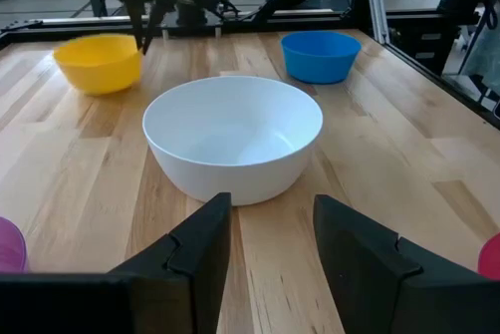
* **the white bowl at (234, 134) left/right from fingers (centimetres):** 2.4 left
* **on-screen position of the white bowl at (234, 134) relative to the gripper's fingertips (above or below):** above
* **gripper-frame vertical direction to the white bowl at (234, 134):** down
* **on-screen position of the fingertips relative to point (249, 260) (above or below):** above
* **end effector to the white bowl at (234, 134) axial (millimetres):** 254
